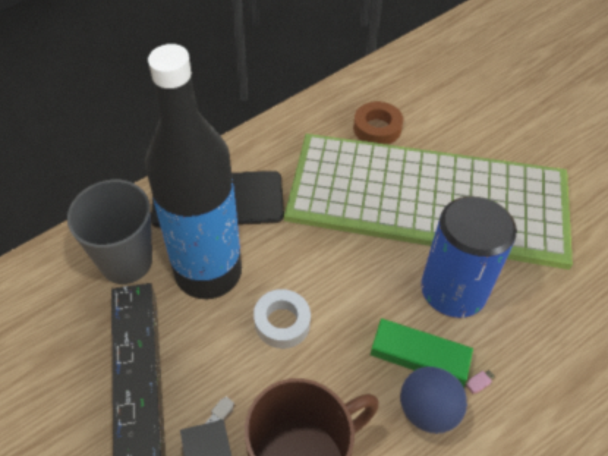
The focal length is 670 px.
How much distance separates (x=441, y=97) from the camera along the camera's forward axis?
88.6cm

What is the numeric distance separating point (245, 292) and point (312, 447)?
0.174m

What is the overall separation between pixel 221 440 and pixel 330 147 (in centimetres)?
37.6

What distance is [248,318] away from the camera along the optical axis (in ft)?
2.285

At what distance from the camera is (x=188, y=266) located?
65.5 centimetres

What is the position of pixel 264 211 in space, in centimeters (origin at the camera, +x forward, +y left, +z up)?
(76.5, 4.6, 1.8)

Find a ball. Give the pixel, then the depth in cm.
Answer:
(432,399), 59.8 cm

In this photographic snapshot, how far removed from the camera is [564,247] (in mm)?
739

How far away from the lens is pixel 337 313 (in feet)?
2.308

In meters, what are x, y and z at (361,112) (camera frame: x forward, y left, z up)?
(0.843, -0.071, 0.145)

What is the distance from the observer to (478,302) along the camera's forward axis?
26.79 inches

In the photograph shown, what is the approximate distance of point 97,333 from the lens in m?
0.681

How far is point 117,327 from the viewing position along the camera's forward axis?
648 millimetres

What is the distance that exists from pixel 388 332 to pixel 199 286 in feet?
0.634

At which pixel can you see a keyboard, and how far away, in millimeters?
(421,188), 778 millimeters

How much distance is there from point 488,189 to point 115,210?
1.373ft
